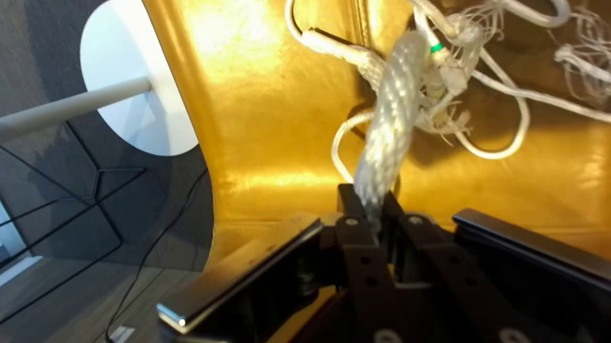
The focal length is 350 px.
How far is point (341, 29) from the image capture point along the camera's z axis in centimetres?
32.0

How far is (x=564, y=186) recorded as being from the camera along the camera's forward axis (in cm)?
30.5

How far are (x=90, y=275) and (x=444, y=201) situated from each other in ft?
6.45

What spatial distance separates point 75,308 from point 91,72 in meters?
1.07

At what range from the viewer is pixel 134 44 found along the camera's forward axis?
1253mm

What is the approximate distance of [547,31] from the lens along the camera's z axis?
26.8 cm

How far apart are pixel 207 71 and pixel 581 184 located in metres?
0.37

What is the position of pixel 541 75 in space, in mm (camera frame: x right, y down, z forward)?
(191, -78, 282)

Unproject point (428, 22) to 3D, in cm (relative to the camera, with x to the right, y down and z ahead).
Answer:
(10.1, -12.3, 28.6)

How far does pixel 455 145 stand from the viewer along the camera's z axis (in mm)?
331

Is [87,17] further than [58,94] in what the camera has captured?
No

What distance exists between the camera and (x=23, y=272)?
1.95 metres

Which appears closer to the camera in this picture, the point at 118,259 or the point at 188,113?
the point at 188,113

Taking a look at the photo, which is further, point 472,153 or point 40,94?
point 40,94

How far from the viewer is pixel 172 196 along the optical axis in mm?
1527

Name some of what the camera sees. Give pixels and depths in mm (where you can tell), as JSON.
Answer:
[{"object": "rope", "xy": [391, 115]}, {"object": "chair", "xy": [268, 119], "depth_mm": 385}]

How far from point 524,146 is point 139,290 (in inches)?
68.06

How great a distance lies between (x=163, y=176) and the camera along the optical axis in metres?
1.50
